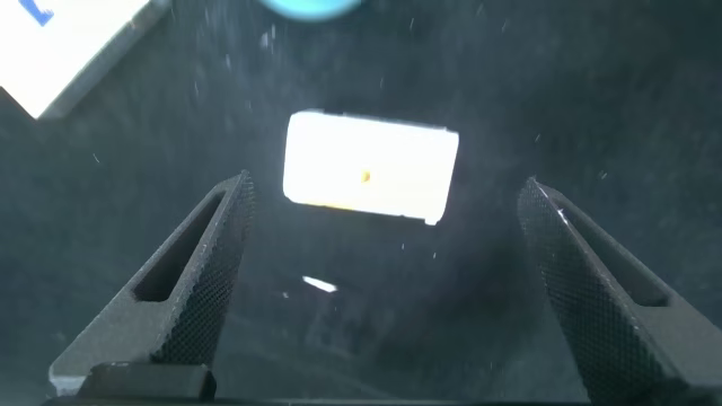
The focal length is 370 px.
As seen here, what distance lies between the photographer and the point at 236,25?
19.3cm

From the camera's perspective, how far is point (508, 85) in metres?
0.198

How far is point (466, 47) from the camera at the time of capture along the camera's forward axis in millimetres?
193

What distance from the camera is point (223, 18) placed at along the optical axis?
192 mm

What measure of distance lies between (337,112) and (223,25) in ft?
0.246

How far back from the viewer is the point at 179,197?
22.2 cm

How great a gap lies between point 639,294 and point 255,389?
0.254 m

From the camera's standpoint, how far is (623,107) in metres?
0.199

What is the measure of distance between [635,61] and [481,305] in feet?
0.534

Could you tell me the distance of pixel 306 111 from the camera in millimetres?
205

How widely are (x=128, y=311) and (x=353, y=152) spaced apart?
11.6 cm

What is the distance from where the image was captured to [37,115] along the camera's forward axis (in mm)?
194

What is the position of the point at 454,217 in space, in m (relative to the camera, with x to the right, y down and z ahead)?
(0.057, 0.006, 0.221)

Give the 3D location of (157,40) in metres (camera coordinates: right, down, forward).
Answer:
(-0.109, -0.090, 0.196)

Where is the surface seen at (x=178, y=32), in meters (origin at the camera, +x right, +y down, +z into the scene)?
(-0.097, -0.094, 0.195)

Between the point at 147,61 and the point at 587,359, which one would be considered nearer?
the point at 587,359

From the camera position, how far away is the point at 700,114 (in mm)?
199

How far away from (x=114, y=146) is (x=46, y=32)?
0.062 m

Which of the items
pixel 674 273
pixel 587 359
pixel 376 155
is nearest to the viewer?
pixel 587 359

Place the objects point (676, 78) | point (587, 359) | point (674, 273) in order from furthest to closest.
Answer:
point (674, 273) > point (676, 78) > point (587, 359)

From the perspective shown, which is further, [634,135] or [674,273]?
[674,273]

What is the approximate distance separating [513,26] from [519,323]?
0.591 feet
